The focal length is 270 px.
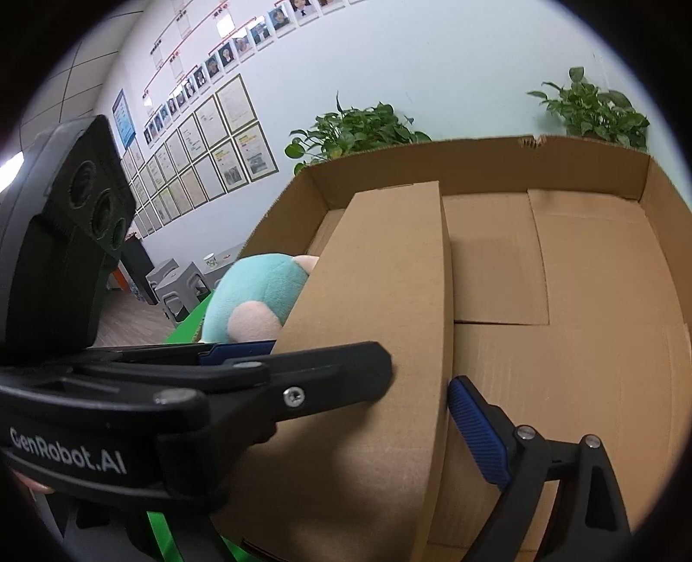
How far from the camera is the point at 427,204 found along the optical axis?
204 mm

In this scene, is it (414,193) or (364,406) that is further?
(414,193)

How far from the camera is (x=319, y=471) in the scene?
8.7cm

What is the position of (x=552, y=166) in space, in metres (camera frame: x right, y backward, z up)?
(0.259, -0.234, 0.164)

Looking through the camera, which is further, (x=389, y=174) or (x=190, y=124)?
(x=190, y=124)

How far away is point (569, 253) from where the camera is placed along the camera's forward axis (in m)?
0.202

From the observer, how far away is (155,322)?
2292 mm

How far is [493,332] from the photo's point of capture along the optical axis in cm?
19.6

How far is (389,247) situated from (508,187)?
0.239 meters

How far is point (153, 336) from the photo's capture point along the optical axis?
2.048 m

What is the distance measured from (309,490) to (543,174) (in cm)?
39.0

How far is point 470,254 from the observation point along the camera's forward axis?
10.05 inches

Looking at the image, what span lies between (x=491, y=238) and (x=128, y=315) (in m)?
4.194

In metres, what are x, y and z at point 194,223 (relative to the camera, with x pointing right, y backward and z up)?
(-1.417, -2.088, 0.656)

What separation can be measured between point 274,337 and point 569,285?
26.1 cm

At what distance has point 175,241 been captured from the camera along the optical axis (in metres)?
2.383

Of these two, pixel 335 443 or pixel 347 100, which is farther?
pixel 347 100

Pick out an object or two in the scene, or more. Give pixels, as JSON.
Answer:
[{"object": "big box", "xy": [662, 208]}]
